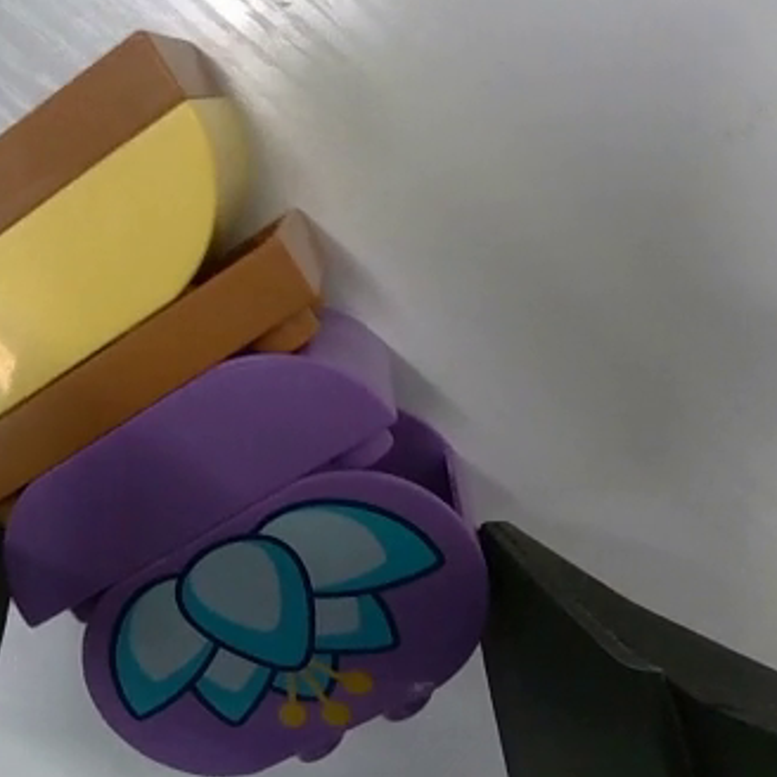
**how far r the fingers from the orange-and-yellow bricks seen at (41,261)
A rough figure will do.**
approx. 2 inches

